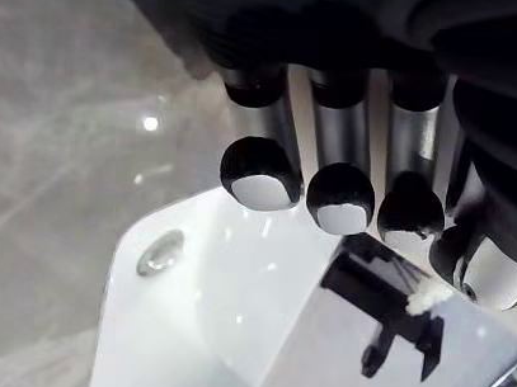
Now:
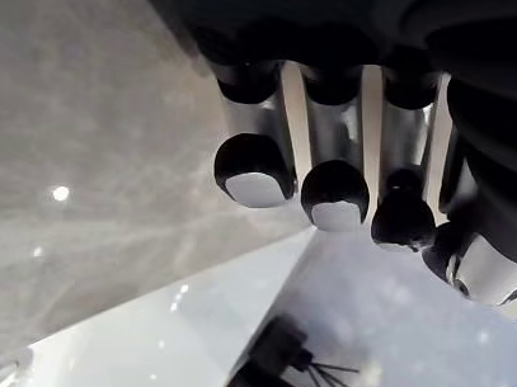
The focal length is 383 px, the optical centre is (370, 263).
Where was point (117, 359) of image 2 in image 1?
[242, 243]
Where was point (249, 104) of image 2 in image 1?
on the gripper
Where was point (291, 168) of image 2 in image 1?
on the gripper
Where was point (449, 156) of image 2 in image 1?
on the gripper
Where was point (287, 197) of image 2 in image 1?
on the gripper
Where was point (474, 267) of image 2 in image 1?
on the gripper
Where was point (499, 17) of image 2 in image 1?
on the gripper
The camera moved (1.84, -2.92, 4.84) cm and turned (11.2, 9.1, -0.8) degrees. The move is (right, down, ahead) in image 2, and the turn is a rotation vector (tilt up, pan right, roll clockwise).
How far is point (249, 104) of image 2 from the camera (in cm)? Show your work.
Same point in image 1: it moves with the camera, so can't triangulate
Estimated depth ≈ 9.4 cm
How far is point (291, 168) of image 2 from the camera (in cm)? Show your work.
Same point in image 1: it moves with the camera, so can't triangulate
Estimated depth ≈ 10.9 cm
